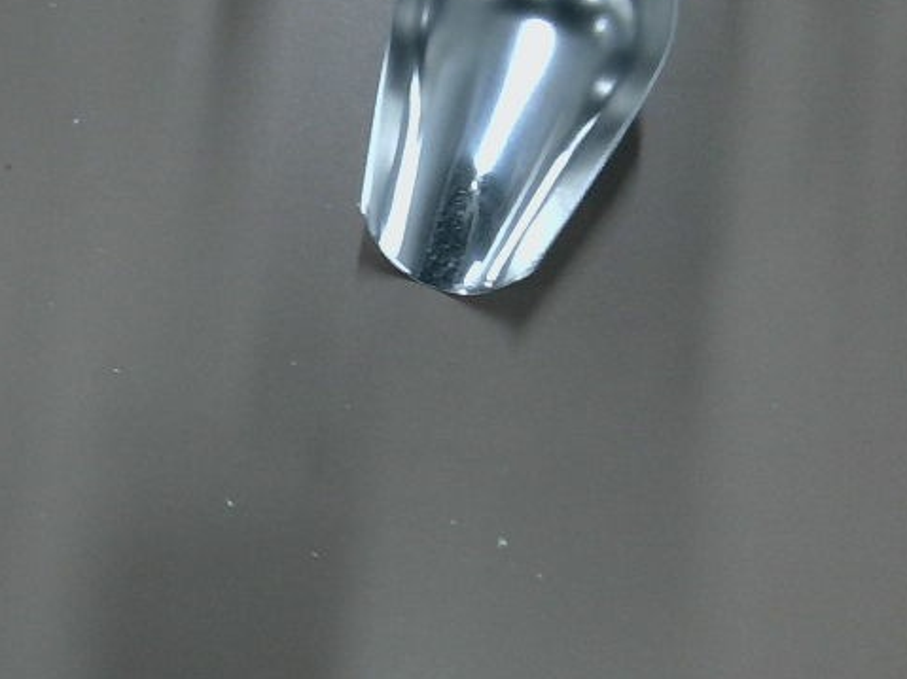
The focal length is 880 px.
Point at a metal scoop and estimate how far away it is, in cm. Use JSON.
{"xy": [536, 16], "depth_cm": 31.4}
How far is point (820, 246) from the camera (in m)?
0.33
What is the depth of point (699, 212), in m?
0.33
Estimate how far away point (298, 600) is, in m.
0.33
